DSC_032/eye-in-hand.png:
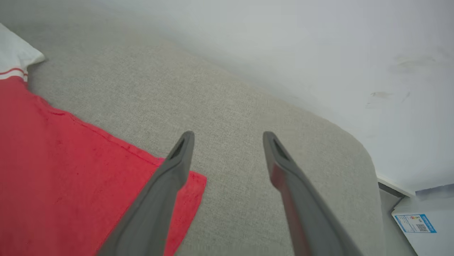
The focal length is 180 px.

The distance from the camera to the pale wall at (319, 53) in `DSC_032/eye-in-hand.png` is 42.6 cm.
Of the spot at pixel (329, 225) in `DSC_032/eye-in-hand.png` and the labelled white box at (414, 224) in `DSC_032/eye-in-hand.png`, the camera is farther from the labelled white box at (414, 224) in `DSC_032/eye-in-hand.png`.
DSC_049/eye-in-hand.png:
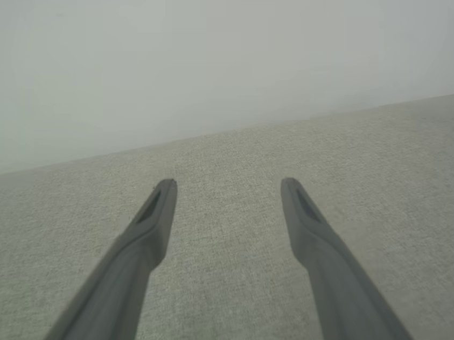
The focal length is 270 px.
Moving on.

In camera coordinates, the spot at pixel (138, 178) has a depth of 27.8 cm.
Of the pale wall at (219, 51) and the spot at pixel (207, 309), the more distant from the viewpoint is the pale wall at (219, 51).
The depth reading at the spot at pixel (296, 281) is 15.7 cm.
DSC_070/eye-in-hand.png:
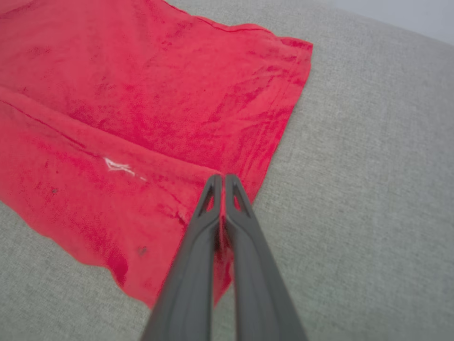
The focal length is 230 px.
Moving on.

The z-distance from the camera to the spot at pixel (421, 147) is 19.1 cm.
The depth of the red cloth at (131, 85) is 19.4 cm.
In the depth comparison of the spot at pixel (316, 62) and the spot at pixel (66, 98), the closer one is the spot at pixel (66, 98).
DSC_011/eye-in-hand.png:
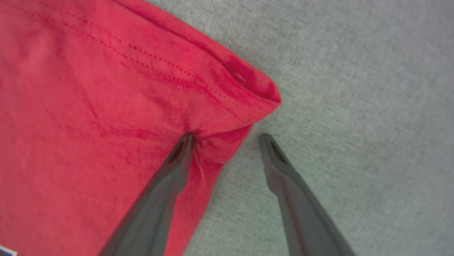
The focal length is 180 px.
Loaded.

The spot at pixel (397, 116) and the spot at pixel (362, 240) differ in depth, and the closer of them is the spot at pixel (397, 116).
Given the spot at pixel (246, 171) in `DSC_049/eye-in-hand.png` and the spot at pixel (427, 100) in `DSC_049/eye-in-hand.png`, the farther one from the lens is the spot at pixel (427, 100) in `DSC_049/eye-in-hand.png`.
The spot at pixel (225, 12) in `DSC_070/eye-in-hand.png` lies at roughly 25.4 cm from the camera.
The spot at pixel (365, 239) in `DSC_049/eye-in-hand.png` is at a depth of 17.4 cm.
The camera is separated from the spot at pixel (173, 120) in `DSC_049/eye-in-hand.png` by 53.5 cm.
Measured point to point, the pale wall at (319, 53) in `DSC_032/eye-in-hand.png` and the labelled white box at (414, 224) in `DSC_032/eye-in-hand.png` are 82.9 cm apart.
